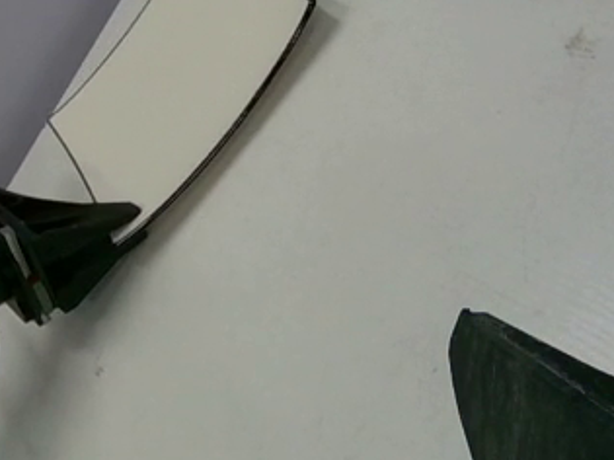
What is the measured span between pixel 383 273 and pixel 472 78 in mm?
114

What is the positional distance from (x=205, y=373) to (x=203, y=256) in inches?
3.14

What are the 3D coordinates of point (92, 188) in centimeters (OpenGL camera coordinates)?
(-17.5, 3.4, -61.1)

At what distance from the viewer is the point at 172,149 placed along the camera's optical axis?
1.848 feet

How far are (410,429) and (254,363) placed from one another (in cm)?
10.7

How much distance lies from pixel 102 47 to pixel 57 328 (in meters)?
0.289

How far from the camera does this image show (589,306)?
330 mm

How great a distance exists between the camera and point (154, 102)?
60.6cm

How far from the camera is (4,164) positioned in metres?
0.758

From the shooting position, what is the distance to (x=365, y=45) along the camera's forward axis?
47.9cm

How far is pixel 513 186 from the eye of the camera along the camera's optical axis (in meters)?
0.375

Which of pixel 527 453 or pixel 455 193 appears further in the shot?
pixel 455 193

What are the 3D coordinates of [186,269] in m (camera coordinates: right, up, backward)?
(-0.080, -0.026, -0.499)

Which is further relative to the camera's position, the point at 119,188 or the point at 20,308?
the point at 119,188

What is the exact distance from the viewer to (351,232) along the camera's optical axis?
42.6 cm

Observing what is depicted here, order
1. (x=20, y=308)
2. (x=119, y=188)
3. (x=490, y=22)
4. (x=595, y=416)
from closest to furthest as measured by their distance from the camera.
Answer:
(x=595, y=416)
(x=490, y=22)
(x=20, y=308)
(x=119, y=188)

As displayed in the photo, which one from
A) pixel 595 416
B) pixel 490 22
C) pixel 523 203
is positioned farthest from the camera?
pixel 490 22

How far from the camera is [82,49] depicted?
2.509 feet

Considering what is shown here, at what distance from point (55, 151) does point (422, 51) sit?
0.378 m

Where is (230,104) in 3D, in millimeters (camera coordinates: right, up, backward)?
(-55, 89, -542)

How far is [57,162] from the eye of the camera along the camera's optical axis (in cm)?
67.3

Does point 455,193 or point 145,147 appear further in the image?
point 145,147
